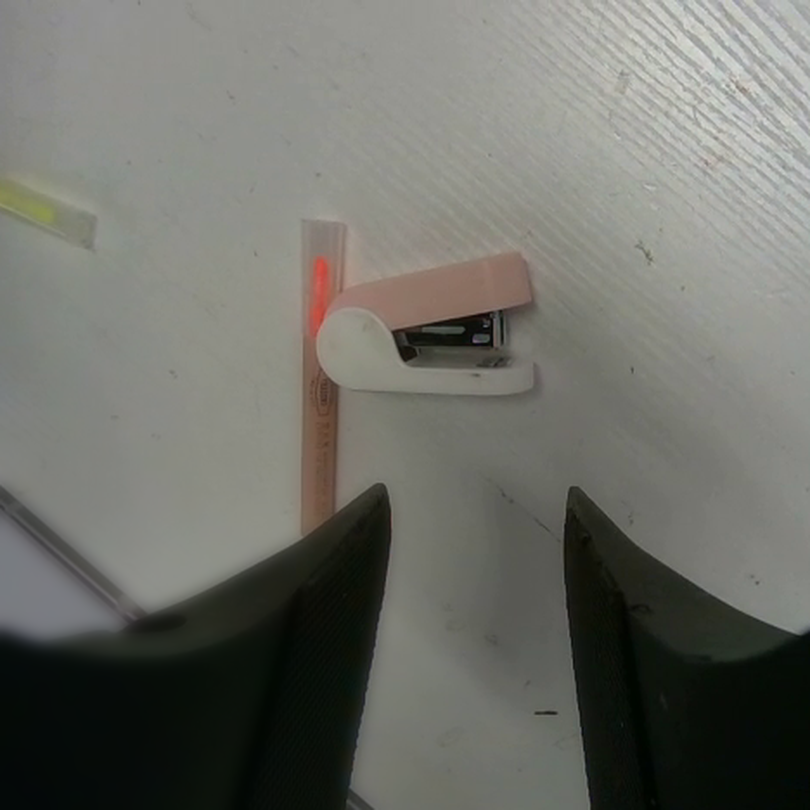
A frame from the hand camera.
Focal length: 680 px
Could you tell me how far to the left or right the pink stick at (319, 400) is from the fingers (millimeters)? Left 58 millimeters.
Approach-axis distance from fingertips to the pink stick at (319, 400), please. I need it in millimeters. About 73 millimeters.
